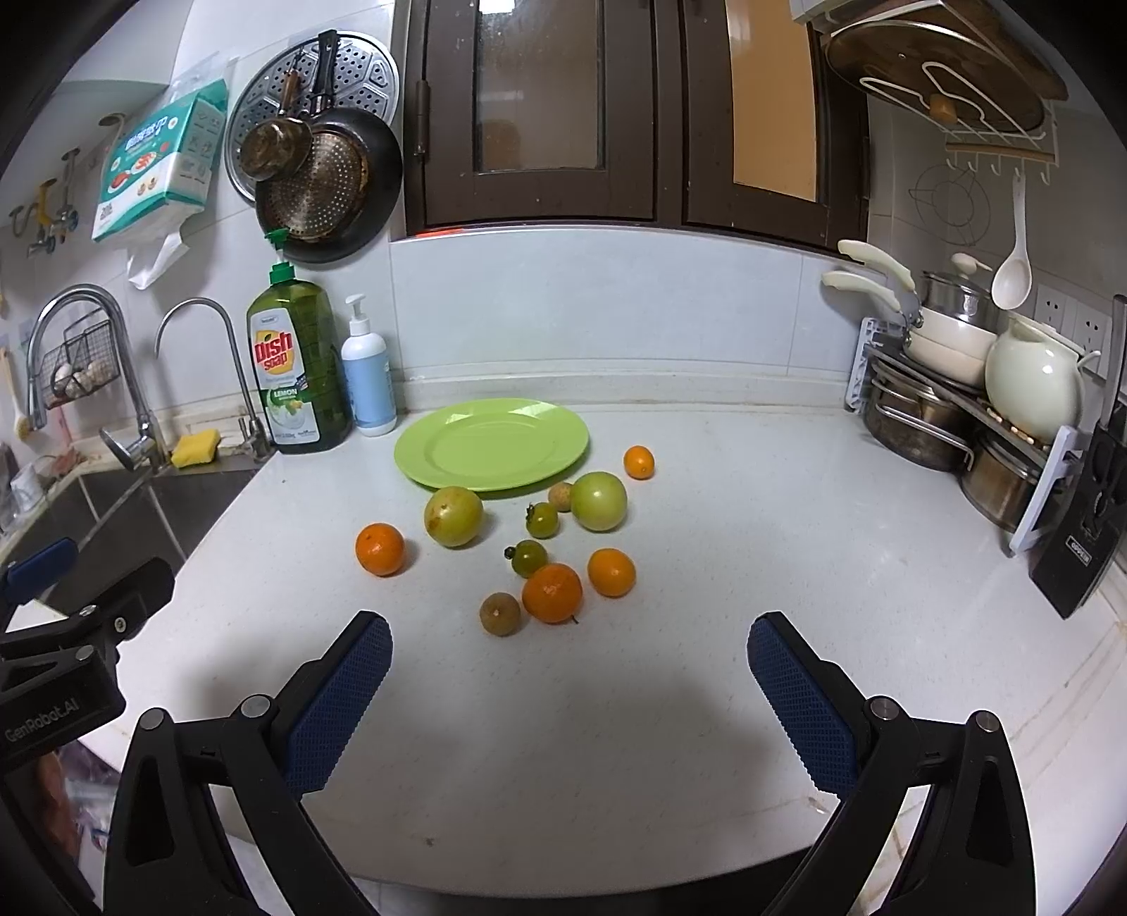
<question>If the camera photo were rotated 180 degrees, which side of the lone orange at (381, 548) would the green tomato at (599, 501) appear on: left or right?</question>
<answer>Left</answer>
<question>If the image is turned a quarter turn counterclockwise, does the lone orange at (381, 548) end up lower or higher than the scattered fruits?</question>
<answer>Lower</answer>
